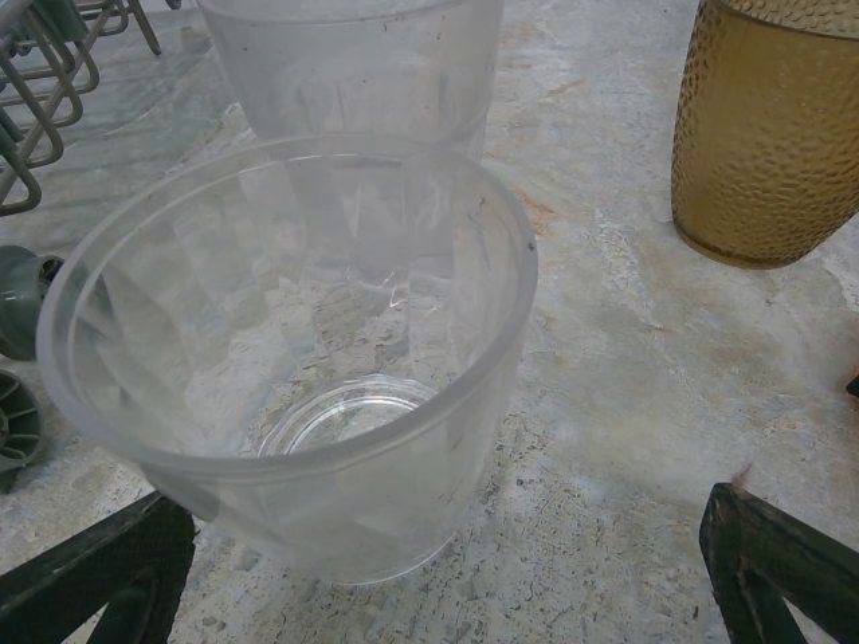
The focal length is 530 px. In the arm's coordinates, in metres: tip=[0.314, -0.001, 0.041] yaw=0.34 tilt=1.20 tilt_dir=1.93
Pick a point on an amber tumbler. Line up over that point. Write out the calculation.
Amber tumbler: pixel (772, 126)
Where the gripper would land: (453, 576)
Gap right in the picture ≈ 0.090 m
Gap up in the picture ≈ 0.095 m
Picture right, in the arm's axes = (cos(yaw), sin(yaw)) = (cos(0.34), sin(0.34)) = (0.943, 0.333)
Picture up, in the arm's axes = (-sin(yaw), cos(yaw)) = (-0.333, 0.943)
Move = gap right · picture right + gap up · picture up = 0.090 · (0.943, 0.333) + 0.095 · (-0.333, 0.943) = (0.053, 0.120) m
New position = tip + move = (0.314, -0.001) + (0.053, 0.120) = (0.367, 0.119) m
Distance to move = √(0.053² + 0.120²) = 0.131 m
Lined up before the move (within 0.02 m)? 0.131 ≥ 0.02, so no
